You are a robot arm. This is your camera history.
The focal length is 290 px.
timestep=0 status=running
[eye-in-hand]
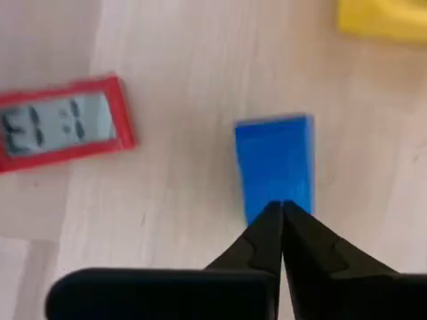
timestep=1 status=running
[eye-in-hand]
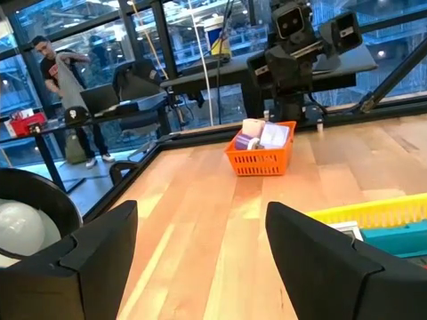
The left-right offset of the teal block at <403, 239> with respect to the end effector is 8.3 inches right.
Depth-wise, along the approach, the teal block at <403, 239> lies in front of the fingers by 5.4 inches.
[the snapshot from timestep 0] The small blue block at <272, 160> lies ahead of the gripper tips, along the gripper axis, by 1.5 inches.
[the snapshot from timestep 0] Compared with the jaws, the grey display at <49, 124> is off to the left.
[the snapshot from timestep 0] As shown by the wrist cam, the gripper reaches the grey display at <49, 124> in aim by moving up.
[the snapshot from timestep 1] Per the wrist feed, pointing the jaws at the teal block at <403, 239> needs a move down.
